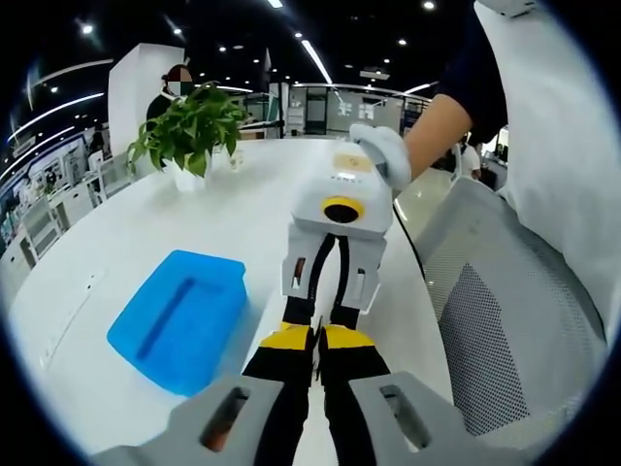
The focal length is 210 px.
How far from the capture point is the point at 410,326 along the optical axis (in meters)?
0.212

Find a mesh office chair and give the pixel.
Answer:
(505, 331)

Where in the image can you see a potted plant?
(189, 131)

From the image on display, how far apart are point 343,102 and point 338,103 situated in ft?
0.543

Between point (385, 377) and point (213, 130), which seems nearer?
point (385, 377)

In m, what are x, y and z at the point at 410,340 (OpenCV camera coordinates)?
(0.112, 0.124, 0.196)

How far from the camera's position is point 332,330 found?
0.340 ft

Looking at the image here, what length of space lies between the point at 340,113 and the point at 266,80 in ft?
13.764

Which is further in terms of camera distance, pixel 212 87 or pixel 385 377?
pixel 212 87

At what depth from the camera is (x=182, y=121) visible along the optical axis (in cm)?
39.0

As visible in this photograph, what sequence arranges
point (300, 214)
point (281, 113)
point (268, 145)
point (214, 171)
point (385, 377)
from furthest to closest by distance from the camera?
point (281, 113)
point (268, 145)
point (214, 171)
point (300, 214)
point (385, 377)

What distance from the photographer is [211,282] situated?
25.1 centimetres

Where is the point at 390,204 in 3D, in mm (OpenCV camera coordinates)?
(53, -20, 134)

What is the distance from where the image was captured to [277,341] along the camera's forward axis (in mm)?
88

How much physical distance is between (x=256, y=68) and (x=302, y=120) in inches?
81.51

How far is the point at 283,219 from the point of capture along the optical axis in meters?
0.423

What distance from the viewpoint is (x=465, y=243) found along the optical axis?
9.96 inches

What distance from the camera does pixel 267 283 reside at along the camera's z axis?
0.272m

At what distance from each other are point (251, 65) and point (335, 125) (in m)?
2.855
